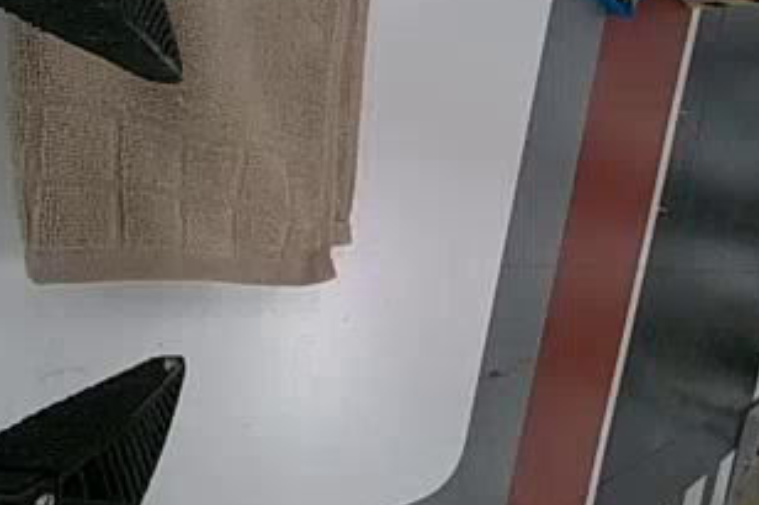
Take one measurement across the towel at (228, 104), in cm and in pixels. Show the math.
Physical size ~ 16.7 cm
Opposite edges: (13, 104), (358, 104)
Size in pixels = 358 - 13 = 345 px
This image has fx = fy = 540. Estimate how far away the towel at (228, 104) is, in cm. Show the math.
Depth = focal length * physical size / size in pixels = 540 * 16.7 / 345 = 26.1 cm
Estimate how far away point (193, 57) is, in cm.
24.6
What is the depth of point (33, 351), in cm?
23.9
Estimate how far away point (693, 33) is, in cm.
276.6
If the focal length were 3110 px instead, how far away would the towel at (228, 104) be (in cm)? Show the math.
Depth = focal length * physical size / size in pixels = 3110 * 16.7 / 345 = 150.5 cm
